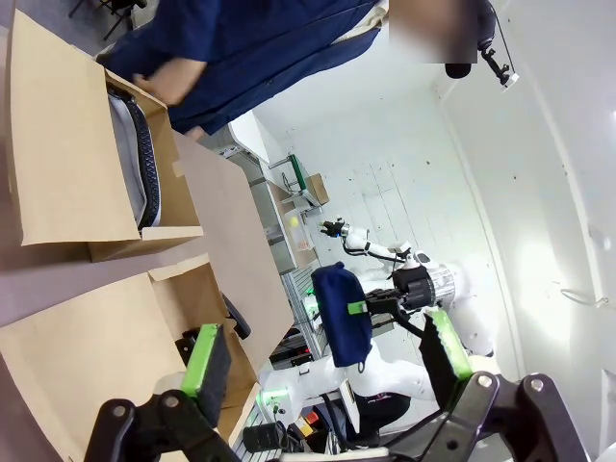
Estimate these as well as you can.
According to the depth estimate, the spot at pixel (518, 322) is 9.5 feet from the camera.
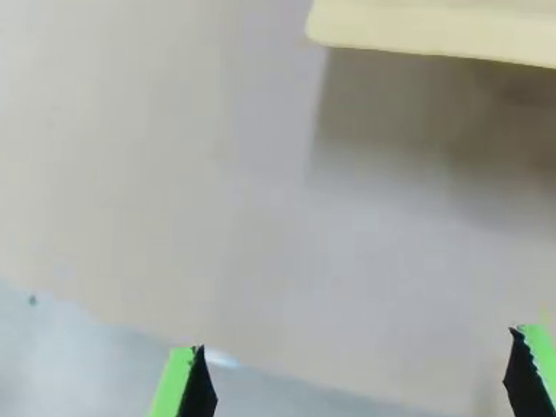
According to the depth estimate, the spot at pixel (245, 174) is 0.7 feet from the camera.
